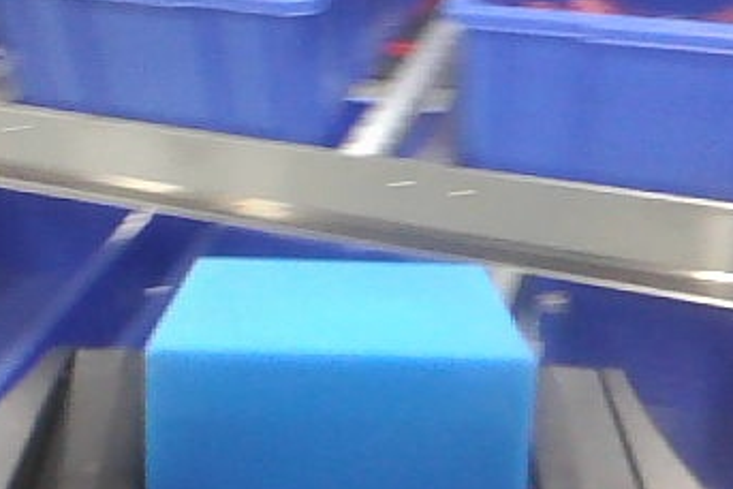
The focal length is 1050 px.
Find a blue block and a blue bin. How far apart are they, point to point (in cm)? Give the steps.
Blue block: pixel (342, 479), depth ≈ 9.5 cm
Blue bin: pixel (674, 62), depth ≈ 81.4 cm
Gap across the image ≈ 30.5 cm
Depth gap = 81.4 − 9.5 = 71.9 cm
Distance = √(gap across the image² + depth gap²) = √(30.5² + 71.9²) = 78.1 cm
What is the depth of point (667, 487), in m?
0.095
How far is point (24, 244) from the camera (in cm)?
179.7
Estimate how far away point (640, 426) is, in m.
0.106
